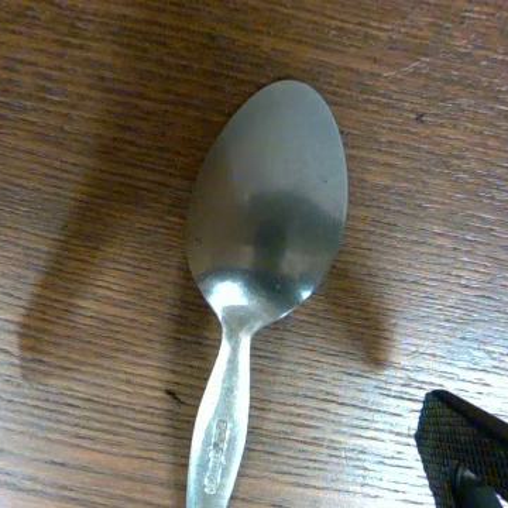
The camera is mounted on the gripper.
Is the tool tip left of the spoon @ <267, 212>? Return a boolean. True
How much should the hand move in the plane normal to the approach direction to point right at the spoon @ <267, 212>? Right by 0.5 inches / up by 1.7 inches
